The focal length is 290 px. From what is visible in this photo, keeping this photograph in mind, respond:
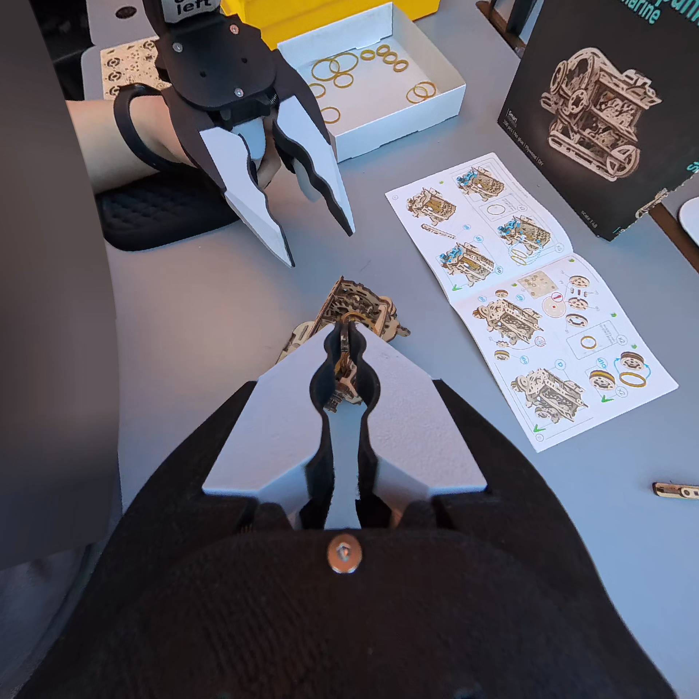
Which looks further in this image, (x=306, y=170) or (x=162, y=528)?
(x=306, y=170)

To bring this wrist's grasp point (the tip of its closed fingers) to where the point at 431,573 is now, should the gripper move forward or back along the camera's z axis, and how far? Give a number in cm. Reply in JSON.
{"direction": "back", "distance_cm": 10.5}

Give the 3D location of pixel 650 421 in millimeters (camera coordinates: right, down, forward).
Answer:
(257, 62, 251)

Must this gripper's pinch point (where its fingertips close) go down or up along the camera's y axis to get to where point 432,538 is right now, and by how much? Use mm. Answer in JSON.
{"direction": "down", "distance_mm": 47}

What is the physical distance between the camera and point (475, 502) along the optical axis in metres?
0.06

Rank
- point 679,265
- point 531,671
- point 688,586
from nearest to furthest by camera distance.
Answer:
1. point 531,671
2. point 688,586
3. point 679,265

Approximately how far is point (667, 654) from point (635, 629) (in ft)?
0.07

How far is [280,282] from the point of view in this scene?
312 mm

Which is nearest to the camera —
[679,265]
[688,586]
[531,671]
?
[531,671]

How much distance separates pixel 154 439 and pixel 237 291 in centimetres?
16.2

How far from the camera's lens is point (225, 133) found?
0.20 meters

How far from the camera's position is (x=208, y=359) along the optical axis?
29.0cm

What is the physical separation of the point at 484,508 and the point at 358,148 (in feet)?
1.30

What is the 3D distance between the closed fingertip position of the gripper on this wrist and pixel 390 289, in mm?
163

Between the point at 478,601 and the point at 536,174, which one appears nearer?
the point at 478,601

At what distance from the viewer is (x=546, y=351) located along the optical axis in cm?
27.1

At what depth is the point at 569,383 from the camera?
10.39 inches

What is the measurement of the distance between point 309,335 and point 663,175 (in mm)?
311

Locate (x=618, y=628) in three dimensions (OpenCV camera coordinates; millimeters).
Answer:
(41, 43, 45)

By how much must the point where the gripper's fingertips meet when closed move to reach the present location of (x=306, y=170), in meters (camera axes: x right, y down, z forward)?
(-0.032, -0.127, 0.077)

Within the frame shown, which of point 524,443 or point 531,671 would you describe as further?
point 524,443

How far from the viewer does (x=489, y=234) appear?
308 mm

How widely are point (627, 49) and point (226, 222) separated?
378mm

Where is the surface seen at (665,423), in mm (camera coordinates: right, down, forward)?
(269, 63, 250)

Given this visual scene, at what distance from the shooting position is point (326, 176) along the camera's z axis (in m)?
0.22

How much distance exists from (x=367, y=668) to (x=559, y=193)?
0.42 meters

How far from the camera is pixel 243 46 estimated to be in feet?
0.65
